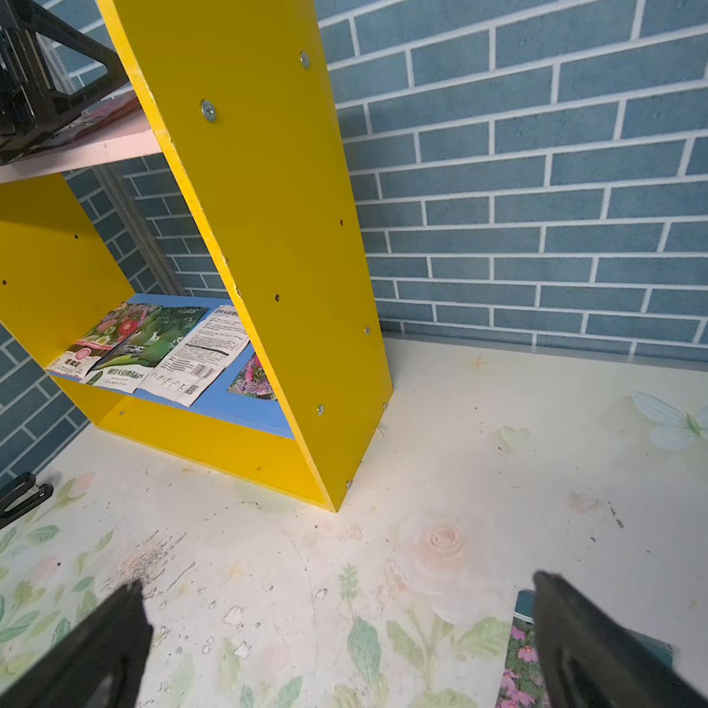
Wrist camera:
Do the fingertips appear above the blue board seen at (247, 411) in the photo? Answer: Nope
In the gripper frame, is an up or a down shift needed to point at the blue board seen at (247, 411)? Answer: Down
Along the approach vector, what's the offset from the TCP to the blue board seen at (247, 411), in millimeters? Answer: Approx. 314mm
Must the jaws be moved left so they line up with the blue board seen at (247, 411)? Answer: Yep
